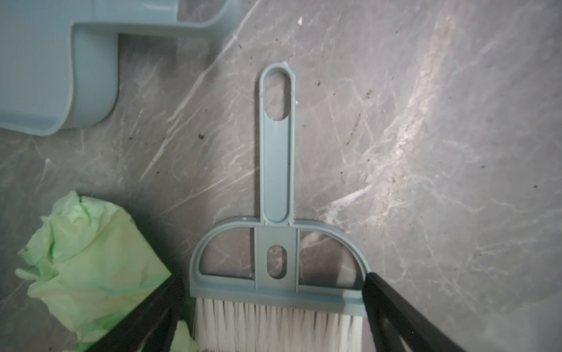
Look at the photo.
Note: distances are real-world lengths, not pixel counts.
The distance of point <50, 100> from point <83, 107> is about 51 millimeters.
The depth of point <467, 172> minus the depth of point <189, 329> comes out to -37 millimeters.
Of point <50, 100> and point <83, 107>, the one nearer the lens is point <83, 107>.
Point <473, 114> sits 96 millimeters from the camera.
